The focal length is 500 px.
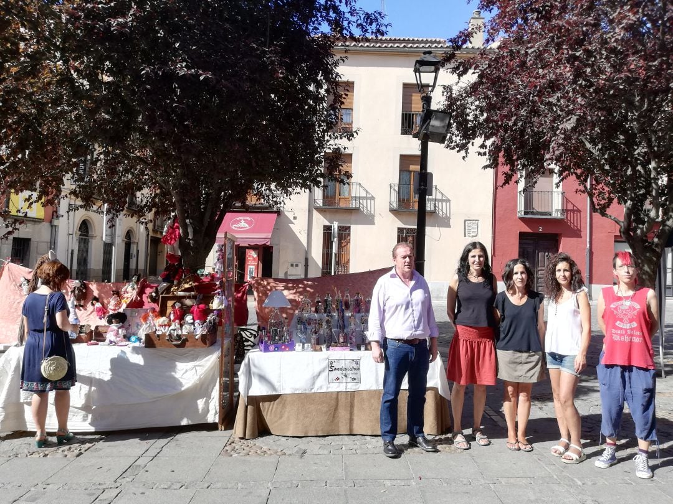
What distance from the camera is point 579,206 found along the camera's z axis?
66.0 ft

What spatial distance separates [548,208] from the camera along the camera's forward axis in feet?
66.5

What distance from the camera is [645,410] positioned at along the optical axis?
3.69 m

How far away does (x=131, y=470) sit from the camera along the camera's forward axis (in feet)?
12.1

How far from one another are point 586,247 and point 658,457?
17.8m

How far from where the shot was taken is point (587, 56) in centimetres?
593

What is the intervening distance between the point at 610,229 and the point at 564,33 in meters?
16.5

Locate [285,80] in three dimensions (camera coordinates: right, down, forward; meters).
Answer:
(-0.66, -2.23, 6.48)

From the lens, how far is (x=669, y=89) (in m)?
5.70

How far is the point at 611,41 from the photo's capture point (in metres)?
5.46

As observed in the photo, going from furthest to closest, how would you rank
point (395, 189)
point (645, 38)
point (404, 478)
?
point (395, 189)
point (645, 38)
point (404, 478)

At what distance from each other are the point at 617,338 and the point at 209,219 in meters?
5.46

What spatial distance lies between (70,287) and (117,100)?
7.02 ft

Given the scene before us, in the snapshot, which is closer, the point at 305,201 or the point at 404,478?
the point at 404,478

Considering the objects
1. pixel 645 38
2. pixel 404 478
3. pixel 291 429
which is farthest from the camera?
pixel 645 38

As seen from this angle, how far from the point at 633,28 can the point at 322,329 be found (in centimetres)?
449

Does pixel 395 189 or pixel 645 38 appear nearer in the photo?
pixel 645 38

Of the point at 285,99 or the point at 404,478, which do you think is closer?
the point at 404,478

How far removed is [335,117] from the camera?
7.96 metres

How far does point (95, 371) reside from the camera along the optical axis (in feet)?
14.6

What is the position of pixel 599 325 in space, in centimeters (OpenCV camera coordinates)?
(207, 58, 393)

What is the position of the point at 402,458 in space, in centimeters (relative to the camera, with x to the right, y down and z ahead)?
(52, 162, 392)

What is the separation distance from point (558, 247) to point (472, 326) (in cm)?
1822
